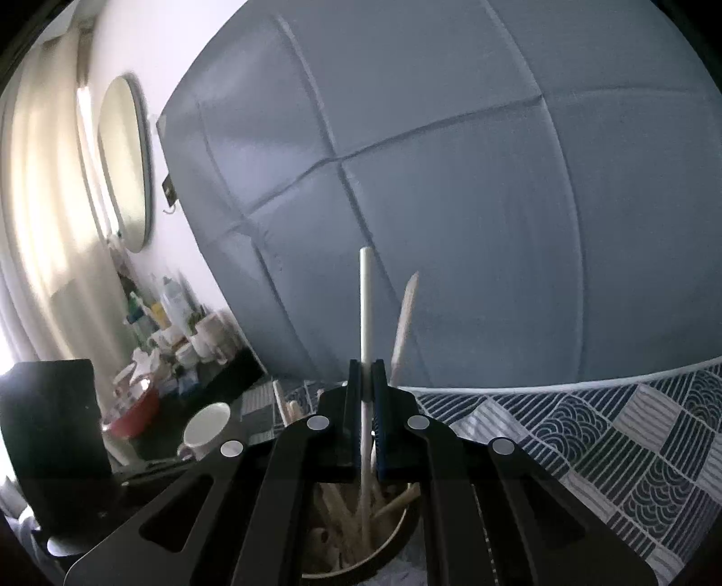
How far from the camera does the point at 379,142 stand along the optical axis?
233mm

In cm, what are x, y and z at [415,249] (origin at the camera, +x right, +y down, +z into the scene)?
(5.7, -5.2, 27.4)

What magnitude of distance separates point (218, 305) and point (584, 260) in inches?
25.27

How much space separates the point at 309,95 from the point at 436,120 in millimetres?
143

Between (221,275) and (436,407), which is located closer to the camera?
(436,407)

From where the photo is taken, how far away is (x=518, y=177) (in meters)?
0.190

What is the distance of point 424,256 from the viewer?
27.3 cm

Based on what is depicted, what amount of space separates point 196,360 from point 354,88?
65.3 centimetres

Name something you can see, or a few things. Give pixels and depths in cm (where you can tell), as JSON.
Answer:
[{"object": "holder", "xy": [398, 537]}, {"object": "pale chopstick", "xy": [366, 306]}, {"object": "red bowl", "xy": [135, 405], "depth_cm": 36.7}, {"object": "white cup", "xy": [205, 428], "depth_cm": 38.0}]

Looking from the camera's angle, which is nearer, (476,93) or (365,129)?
(476,93)

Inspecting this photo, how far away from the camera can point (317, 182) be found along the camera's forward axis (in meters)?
0.289

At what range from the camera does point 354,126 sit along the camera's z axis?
23.5cm

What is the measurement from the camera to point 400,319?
12.77 inches

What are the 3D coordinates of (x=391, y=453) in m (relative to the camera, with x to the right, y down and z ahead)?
(0.009, 0.044, 0.071)

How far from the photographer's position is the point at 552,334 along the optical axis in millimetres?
242

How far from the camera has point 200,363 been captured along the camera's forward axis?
0.583 m

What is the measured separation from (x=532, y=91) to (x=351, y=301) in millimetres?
310

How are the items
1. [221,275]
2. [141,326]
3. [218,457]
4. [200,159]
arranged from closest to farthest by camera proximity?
[218,457] < [200,159] < [221,275] < [141,326]
